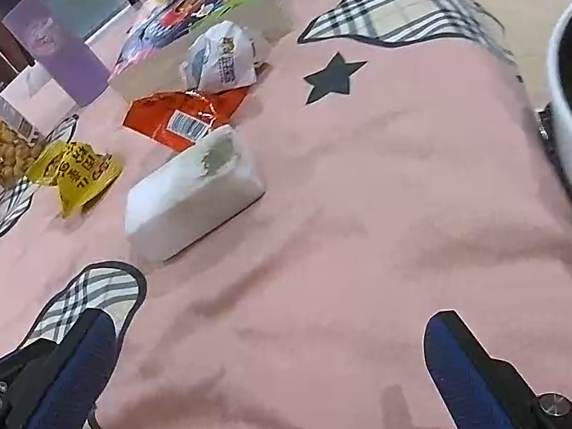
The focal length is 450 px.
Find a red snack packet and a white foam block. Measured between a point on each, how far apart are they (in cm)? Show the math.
Red snack packet: at (174, 119), depth ≈ 29.4 cm
White foam block: at (210, 181), depth ≈ 22.4 cm
Offset across the image ≈ 5.6 cm
Depth offset = 29.4 - 22.4 = 7.0 cm
Distance = sqrt(offset across the image^2 + depth offset^2) = sqrt(5.6^2 + 7.0^2) = 9.0 cm
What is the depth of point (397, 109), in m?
0.226
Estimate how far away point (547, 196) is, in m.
0.144
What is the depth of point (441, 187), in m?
0.179
